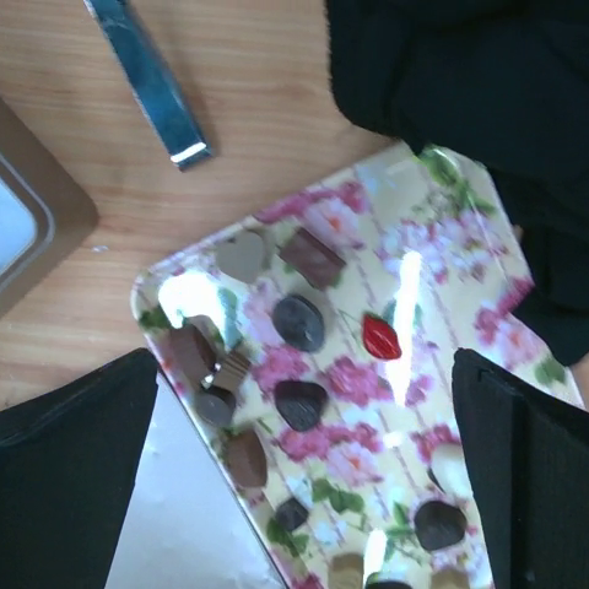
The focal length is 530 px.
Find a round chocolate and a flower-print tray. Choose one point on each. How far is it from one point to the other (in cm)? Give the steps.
Round chocolate: at (297, 319), depth ~ 29.7 cm
Flower-print tray: at (406, 215), depth ~ 29.9 cm
Gap across the image ~ 8.5 cm
Depth gap = 29.9 - 29.7 = 0.2 cm
Total distance = sqrt(gap across the image**2 + depth gap**2) = sqrt(8.5**2 + 0.2**2) = 8.5 cm
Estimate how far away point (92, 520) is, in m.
0.11
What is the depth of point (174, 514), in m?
0.35
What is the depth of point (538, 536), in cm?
8.9
